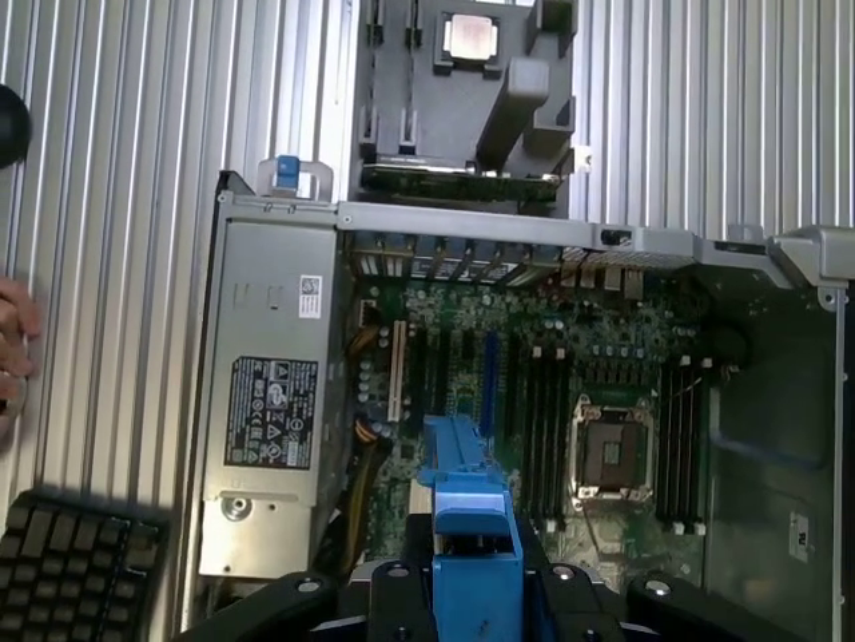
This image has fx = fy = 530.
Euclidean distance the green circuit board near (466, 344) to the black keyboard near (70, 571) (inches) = 14.7
